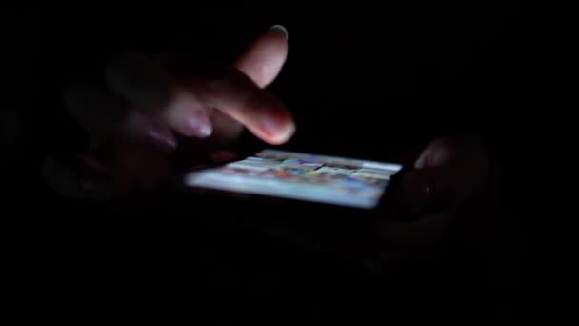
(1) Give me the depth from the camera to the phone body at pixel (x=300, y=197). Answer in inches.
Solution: About 12.7 in
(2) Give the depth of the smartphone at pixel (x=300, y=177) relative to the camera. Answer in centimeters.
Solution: About 36.5 cm
